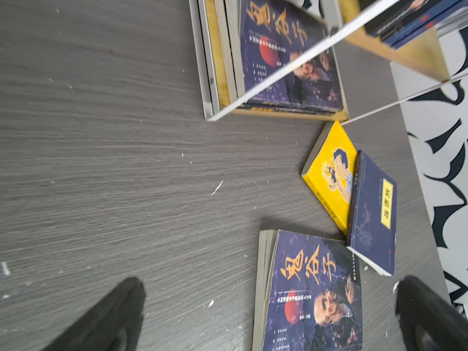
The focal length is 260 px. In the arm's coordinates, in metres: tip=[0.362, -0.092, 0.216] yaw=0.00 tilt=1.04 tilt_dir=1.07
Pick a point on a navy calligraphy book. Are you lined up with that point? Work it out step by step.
Navy calligraphy book: pixel (310, 301)
Where the gripper would land if it went straight down: (121, 275)
Offset right in the image ≈ 0.243 m
Offset up in the image ≈ -0.038 m
Image right, in the arm's axes = (cos(yaw), sin(yaw)) = (cos(0.00), sin(0.00)) = (1.000, 0.000)
Image up, in the arm's axes = (-sin(yaw), cos(yaw)) = (0.000, 1.000)
Move = offset right × image right + offset up × image up = 0.243 × (1.000, 0.000) + (-0.038) × (0.000, 1.000) = (0.243, -0.038) m
Target = tip + move = (0.362, -0.092) + (0.243, -0.038) = (0.605, -0.130) m
Distance to move = √(0.243² + (-0.038)²) = 0.246 m
Lined up (within 0.02 m)? 0.246 ≥ 0.02, so no
